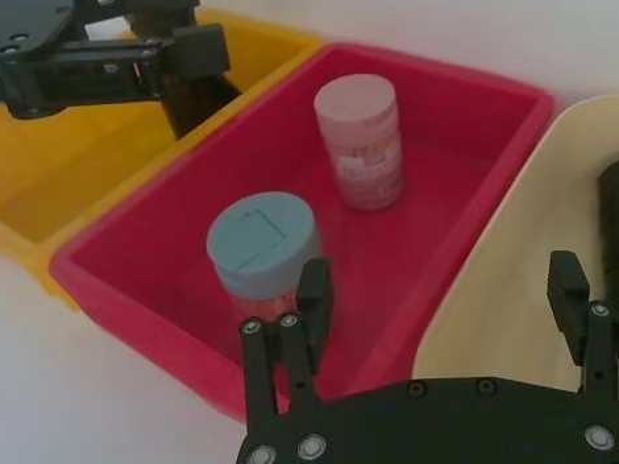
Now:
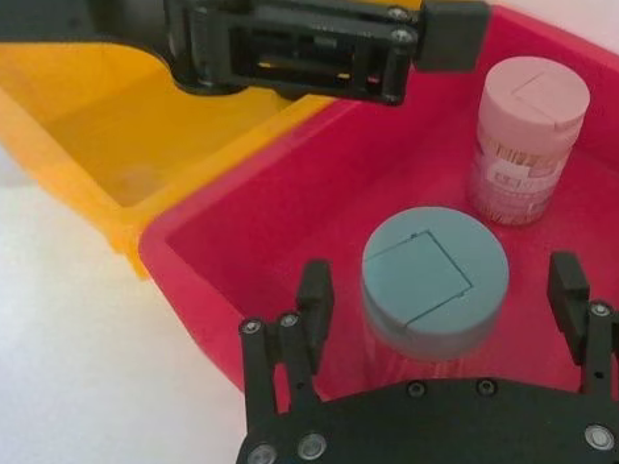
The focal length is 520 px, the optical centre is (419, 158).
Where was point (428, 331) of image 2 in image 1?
[251, 272]
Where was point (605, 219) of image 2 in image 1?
[451, 190]
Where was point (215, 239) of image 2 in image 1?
[117, 255]
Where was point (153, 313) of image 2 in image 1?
[87, 332]
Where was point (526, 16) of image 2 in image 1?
[364, 45]
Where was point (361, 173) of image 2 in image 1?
[245, 192]
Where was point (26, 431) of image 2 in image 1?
out of view
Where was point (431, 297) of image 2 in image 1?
[255, 250]
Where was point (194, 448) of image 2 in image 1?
[124, 421]
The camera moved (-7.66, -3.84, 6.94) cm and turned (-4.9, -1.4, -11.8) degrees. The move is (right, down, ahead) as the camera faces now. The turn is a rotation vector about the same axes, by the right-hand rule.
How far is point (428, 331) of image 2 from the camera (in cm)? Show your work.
In image 1: (251, 272)
Lens distortion: small
Without the rotation = (251, 272) rotated by (4.9, 1.4, 11.8) degrees = (252, 191)
Parallax in x = 252 - 428 = -176 px
Pixels from centre = 252 - 419 = -167 px
Depth = (focal length * move right - pixels from centre * move ahead) / parallax = (520 * (-7.66) - (-167) * 6.94) / (-176) = (-3983.2 - (-1158.98)) / (-176) = -2824.22 / (-176) = 16.0 cm
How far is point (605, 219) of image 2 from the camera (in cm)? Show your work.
In image 1: (451, 190)
Lens distortion: small
Without the rotation = (451, 190) rotated by (4.9, 1.4, 11.8) degrees = (461, 153)
Parallax in x = 461 - 605 = -144 px
Pixels from centre = 461 - 419 = 42 px
Depth = (focal length * move right - pixels from centre * move ahead) / parallax = (520 * (-7.66) - 42 * 6.94) / (-144) = (-3983.2 - 291.48) / (-144) = -4274.68 / (-144) = 29.7 cm
